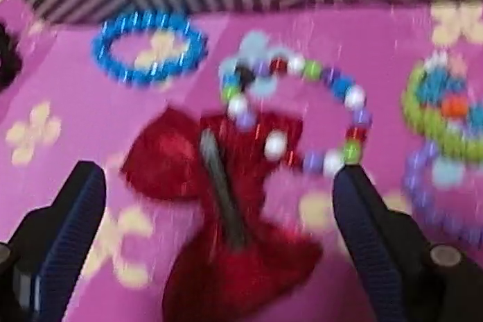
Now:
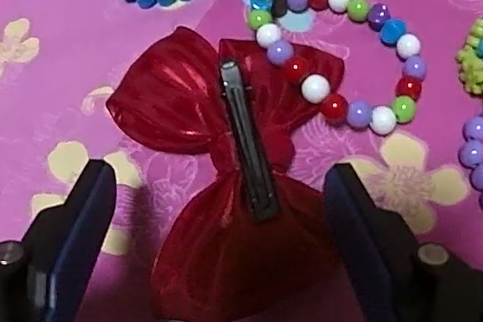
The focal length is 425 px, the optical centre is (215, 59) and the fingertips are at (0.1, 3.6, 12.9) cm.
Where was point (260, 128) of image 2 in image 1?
[235, 182]
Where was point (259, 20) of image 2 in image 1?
[230, 94]
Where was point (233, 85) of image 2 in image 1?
[211, 150]
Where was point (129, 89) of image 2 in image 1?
[135, 157]
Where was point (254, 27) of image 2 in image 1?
[226, 101]
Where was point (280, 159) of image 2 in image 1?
[253, 203]
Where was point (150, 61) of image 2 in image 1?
[150, 134]
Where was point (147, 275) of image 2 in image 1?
[159, 302]
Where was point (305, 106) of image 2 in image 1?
[268, 162]
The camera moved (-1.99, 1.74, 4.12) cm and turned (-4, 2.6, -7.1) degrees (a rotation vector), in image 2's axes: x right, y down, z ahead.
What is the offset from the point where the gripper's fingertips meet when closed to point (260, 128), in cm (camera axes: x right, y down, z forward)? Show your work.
Match in image 1: (235, 182)
Lens distortion: small
Without the rotation = (235, 182) rotated by (4, -2.6, 7.1) degrees = (202, 151)
Shift in x = 202 − 260 = -58 px
Pixels from centre = 202 − 215 = -13 px
Depth = (focal length × move right − pixels from centre × move ahead) ÷ shift = (425 × (-1.99) − (-13) × 4.12) ÷ (-58) = (-845.75 − (-53.56)) ÷ (-58) = -792.19 ÷ (-58) = 13.7 cm
Right of the camera = (x − centre x) × depth ÷ focal length = (260 − 215) × 13.7 ÷ 425 = 1.5 cm
Down from the camera = (y − centre y) × depth ÷ focal length = (128 − 59) × 13.7 ÷ 425 = 2.2 cm
From the fingertips = (right, down, depth) − fingertips = (1.5, 2.2, 13.7) − (0.1, 3.6, 12.9) = (1.4, -1.4, 0.8) cm
Would closing now pinch that exact spot? maybe
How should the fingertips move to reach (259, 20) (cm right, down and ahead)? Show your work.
Match in image 1: (230, 94)
Lens distortion: small
Without the rotation = (230, 94) rotated by (4, -2.6, 7.1) degrees = (208, 65)
Shift in x = 208 − 259 = -51 px
Pixels from centre = 208 − 215 = -7 px
Depth = (focal length × move right − pixels from centre × move ahead) ÷ shift = (425 × (-1.99) − (-7) × 4.12) ÷ (-51) = (-845.75 − (-28.84)) ÷ (-51) = -816.91 ÷ (-51) = 16.0 cm
Right of the camera = (x − centre x) × depth ÷ focal length = (259 − 215) × 16.0 ÷ 425 = 1.7 cm
Down from the camera = (y − centre y) × depth ÷ focal length = (20 − 59) × 16.0 ÷ 425 = -1.5 cm
From the fingertips = (right, down, depth) − fingertips = (1.7, -1.5, 16.0) − (0.1, 3.6, 12.9) = (1.6, -5.1, 3.1) cm
Would closing now pinch that exact spot? no
